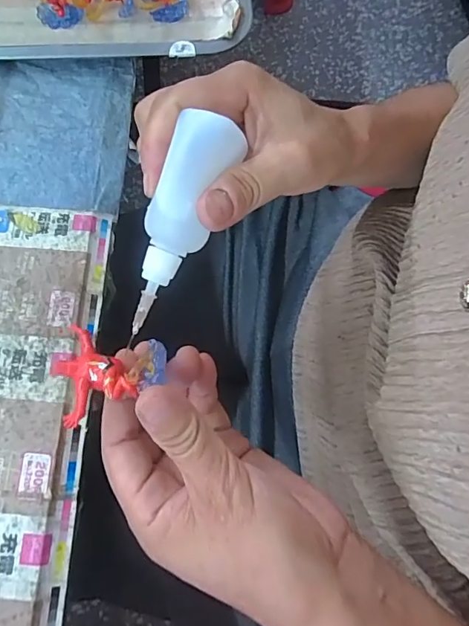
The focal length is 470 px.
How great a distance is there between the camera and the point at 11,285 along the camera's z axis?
0.959 ft

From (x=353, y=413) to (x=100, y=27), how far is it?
0.343 metres

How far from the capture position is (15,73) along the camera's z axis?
314mm

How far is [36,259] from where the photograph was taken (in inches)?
11.72

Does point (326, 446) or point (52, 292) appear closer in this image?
point (52, 292)

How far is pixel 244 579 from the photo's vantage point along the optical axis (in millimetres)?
214

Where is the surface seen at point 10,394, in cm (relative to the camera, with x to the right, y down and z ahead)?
(-13.9, 4.6, 28.2)

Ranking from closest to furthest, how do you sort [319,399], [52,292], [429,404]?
[429,404]
[52,292]
[319,399]

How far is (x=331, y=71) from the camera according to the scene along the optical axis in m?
1.183

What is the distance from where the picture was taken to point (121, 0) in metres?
0.321

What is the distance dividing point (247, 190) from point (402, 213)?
0.193 metres

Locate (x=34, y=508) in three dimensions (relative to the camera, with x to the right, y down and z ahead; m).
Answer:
(-0.115, 0.104, 0.275)

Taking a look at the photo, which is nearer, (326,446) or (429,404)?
(429,404)

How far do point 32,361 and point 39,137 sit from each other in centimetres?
16.2

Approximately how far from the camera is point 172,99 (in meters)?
0.194

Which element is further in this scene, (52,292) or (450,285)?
(52,292)

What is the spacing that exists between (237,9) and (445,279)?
9.72 inches

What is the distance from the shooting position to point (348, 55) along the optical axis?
1203mm

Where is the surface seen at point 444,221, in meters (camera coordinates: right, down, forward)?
(0.109, -0.055, 0.269)

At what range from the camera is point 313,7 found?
120.5 centimetres

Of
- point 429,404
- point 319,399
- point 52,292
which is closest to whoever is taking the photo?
point 429,404

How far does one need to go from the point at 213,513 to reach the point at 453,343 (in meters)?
0.137

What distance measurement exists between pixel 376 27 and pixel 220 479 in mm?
1390
